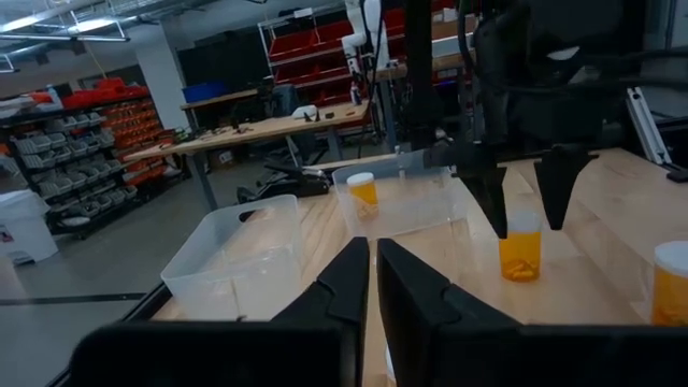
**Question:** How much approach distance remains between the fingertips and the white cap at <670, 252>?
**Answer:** Around 152 mm.

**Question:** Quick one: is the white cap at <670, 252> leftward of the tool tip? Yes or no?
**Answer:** No.

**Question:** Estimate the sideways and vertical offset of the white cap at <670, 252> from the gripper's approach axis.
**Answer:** Right: 253 mm / down: 83 mm.

